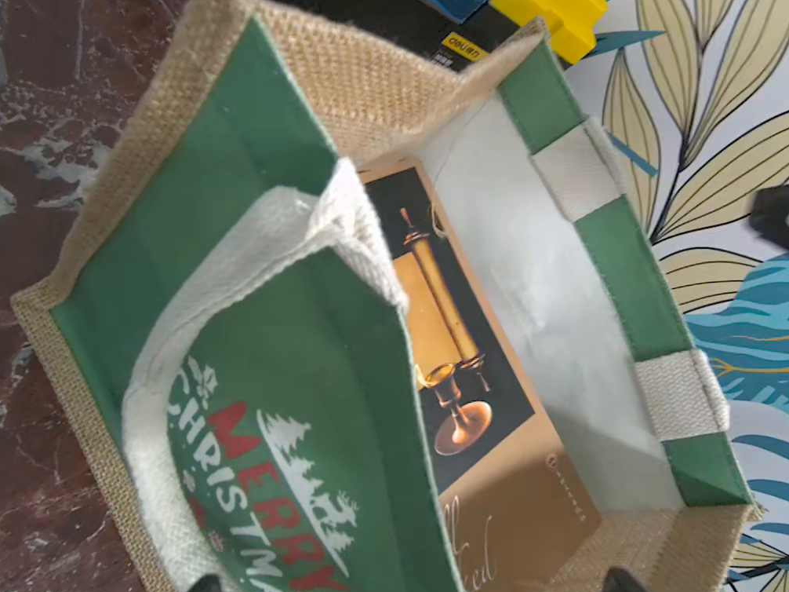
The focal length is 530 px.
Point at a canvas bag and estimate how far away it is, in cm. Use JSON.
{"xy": [217, 296], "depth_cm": 14.4}
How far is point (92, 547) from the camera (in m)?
0.268
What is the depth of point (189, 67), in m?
0.137
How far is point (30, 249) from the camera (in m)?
0.289
